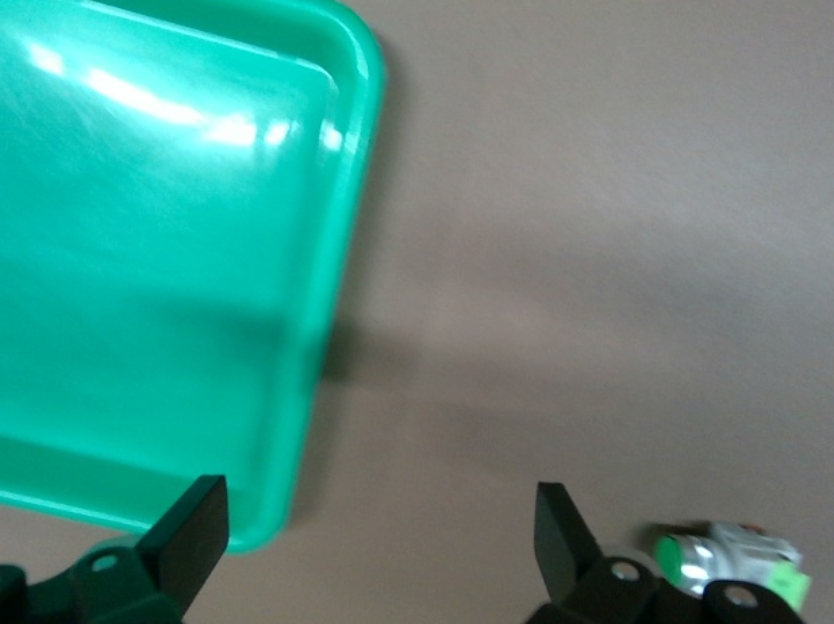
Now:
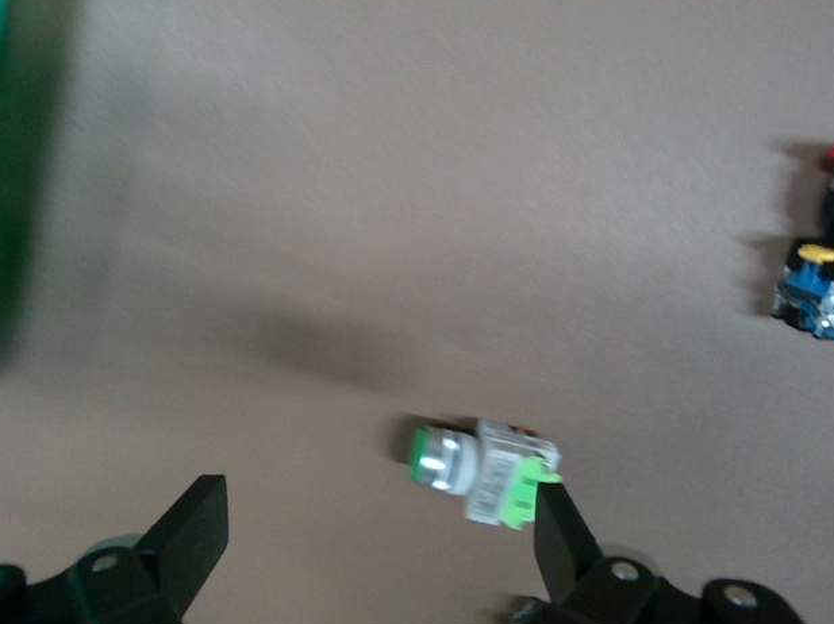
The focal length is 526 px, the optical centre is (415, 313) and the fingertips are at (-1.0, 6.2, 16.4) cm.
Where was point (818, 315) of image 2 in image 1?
out of view
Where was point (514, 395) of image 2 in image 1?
[742, 498]
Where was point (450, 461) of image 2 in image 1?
[708, 568]
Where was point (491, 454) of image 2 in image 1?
[744, 561]
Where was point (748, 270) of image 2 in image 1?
out of view
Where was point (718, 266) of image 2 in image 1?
out of view
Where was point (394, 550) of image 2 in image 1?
out of view
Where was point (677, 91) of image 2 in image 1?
out of view
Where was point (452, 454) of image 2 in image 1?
[707, 562]
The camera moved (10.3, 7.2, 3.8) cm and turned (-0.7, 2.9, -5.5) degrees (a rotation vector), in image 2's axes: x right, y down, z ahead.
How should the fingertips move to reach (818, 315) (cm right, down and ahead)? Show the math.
Match in image 1: out of view, so can't triangulate
Estimated depth ≈ 21.3 cm
Right of the camera ≈ 16.5 cm
Down from the camera ≈ 0.1 cm
Offset = (right, down, depth) − fingertips = (16.5, 0.1, 21.3) − (-1.0, 6.2, 16.4) = (17.5, -6.1, 4.9) cm
If I closed now, would that point be between the fingertips? no
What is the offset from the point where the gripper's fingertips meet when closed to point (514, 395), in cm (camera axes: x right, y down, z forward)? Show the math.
Match in image 1: (742, 498)
Lens distortion: small
Without the rotation = (742, 498) rotated by (0.7, -2.9, 5.5) degrees = (687, 514)
Shift in x = 687 − 514 = 173 px
Pixels from centre = 687 − 415 = 272 px
Depth = (focal length × move right − pixels from centre × move ahead) ÷ shift = (526 × 10.3 − 272 × 3.8) ÷ 173 = (5417.8 − 1033.6) ÷ 173 = 4384.2 ÷ 173 = 25.3 cm
Right of the camera = (x − centre x) × depth ÷ focal length = (514 − 415) × 25.3 ÷ 526 = 4.8 cm
Down from the camera = (y − centre y) × depth ÷ focal length = (395 − 313) × 25.3 ÷ 526 = 3.9 cm
Offset = (right, down, depth) − fingertips = (4.8, 3.9, 25.3) − (-1.0, 6.2, 16.4) = (5.8, -2.3, 8.9) cm
If I closed now, would that point be between the fingertips? no
